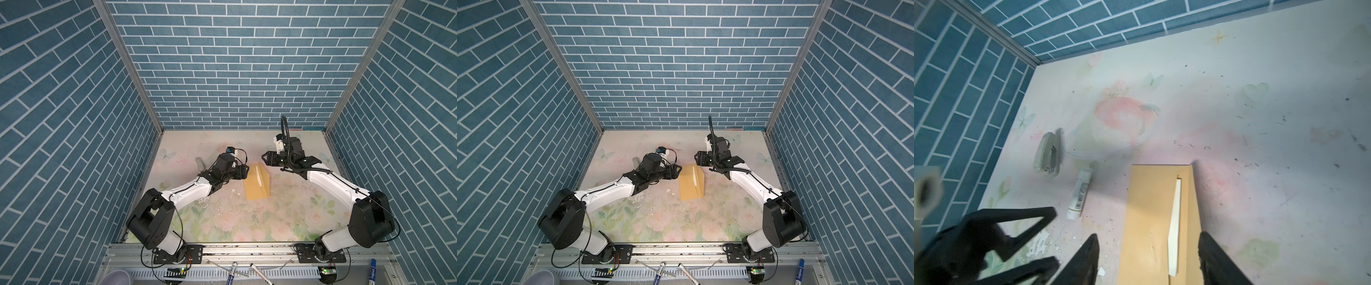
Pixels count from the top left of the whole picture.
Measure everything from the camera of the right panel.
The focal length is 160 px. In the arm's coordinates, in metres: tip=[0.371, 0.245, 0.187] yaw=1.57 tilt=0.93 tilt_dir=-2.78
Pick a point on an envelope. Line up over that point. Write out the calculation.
Envelope: pixel (1149, 222)
Going straight down, the gripper lands at: (1195, 227)
Gap right in the picture ≈ -0.074 m
Gap up in the picture ≈ 0.006 m
Picture right, in the arm's axes = (cos(yaw), sin(yaw)) = (cos(1.57), sin(1.57)) = (0.001, 1.000)
Picture up, in the arm's axes = (-sin(yaw), cos(yaw)) = (-1.000, 0.001)
Move = gap right × picture right + gap up × picture up = -0.074 × (0.001, 1.000) + 0.006 × (-1.000, 0.001) = (-0.006, -0.074) m
New position = tip + move = (0.371, 0.245) + (-0.006, -0.074) = (0.365, 0.171) m
Distance to move = √((-0.006)² + (-0.074)²) = 0.074 m
Lined up to begin with (within 0.02 m)? 0.074 ≥ 0.02, so no
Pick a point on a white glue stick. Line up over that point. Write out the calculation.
White glue stick: pixel (1078, 195)
Going straight down, the gripper lands at: (1195, 227)
Gap right in the picture ≈ -0.218 m
Gap up in the picture ≈ 0.053 m
Picture right, in the arm's axes = (cos(yaw), sin(yaw)) = (cos(1.57), sin(1.57)) = (0.001, 1.000)
Picture up, in the arm's axes = (-sin(yaw), cos(yaw)) = (-1.000, 0.001)
Move = gap right × picture right + gap up × picture up = -0.218 × (0.001, 1.000) + 0.053 × (-1.000, 0.001) = (-0.053, -0.218) m
New position = tip + move = (0.371, 0.245) + (-0.053, -0.218) = (0.318, 0.027) m
Distance to move = √((-0.053)² + (-0.218)²) = 0.224 m
Lined up to begin with (within 0.02 m)? 0.224 ≥ 0.02, so no
